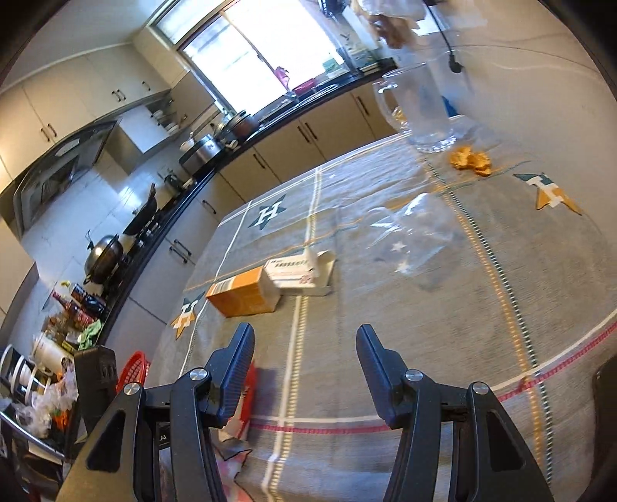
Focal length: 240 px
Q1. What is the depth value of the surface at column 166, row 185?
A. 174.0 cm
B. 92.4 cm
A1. A.

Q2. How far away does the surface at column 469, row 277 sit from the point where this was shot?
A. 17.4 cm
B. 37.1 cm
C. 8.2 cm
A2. A.

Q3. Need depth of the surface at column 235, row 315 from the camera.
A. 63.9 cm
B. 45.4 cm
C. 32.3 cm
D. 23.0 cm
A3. C.

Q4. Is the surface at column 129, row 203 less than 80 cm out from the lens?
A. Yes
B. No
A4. B.

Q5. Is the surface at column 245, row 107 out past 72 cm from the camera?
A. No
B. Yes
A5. B.

